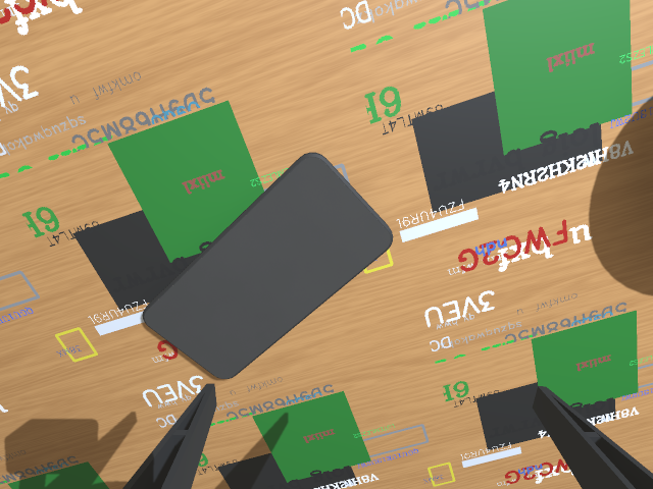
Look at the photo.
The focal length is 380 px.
Q: How much approach distance remains between the fingertips and point 536,40?
A: 5 inches forward.
Q: Left/right offset of the phone with respect to the end effector?
A: Should be 2 inches left.
Q: Find: distance between gripper tips and point 259,321.
A: Estimated at 6 inches.
Q: Is the fingertip distance to point 356,470 shorter than 4 inches?
A: nope
Q: For alignment with point 536,40, what lateral step should the arm take?
A: From here, 4 inches right.
Q: For the tool to point directly at point 536,40, does it move up or down in the camera picture?
A: Up from the camera's view.
Q: Estimate how much forward motion is left before the fingertips draw even with the phone.
A: Roughly 5 inches ahead of the tips.
